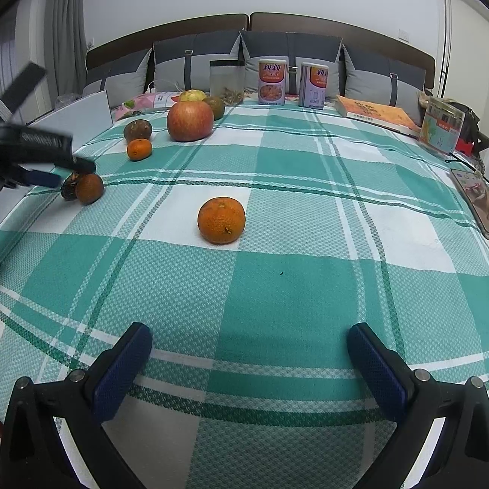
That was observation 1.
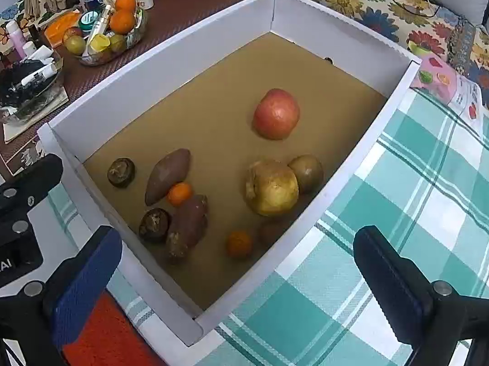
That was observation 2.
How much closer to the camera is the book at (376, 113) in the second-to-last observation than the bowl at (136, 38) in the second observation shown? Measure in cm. 24.2 cm
